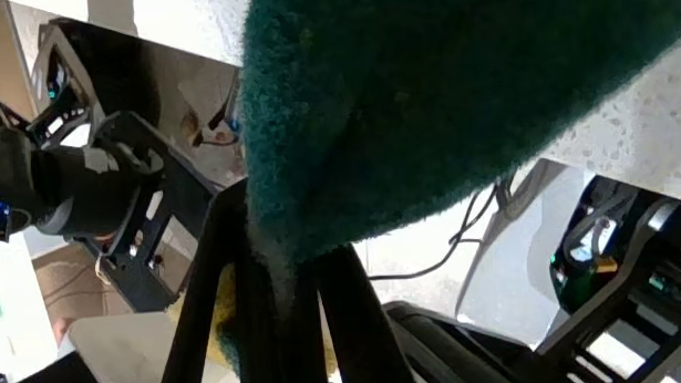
When the spot at pixel [136, 261] and the spot at pixel [642, 155] are compared by distance to the camera, the closer is the spot at pixel [642, 155].
Depth-wise, the spot at pixel [35, 199] exceeds the spot at pixel [155, 325] by nineteen centimetres.
The Euclidean distance from the spot at pixel [35, 199] to the spot at pixel [155, 325] measures twenty-six centimetres.
Between the spot at pixel [145, 3] and the spot at pixel [645, 313], the object deeper in the scene is the spot at pixel [645, 313].
Measured point to point, the spot at pixel [34, 197] and the spot at pixel [145, 3] are nineteen centimetres apart.
The range from the camera to the spot at pixel [34, 197] is fifty-seven centimetres.
The distance of the spot at pixel [645, 313] from the spot at pixel [136, 261] is about sixty-eight centimetres.
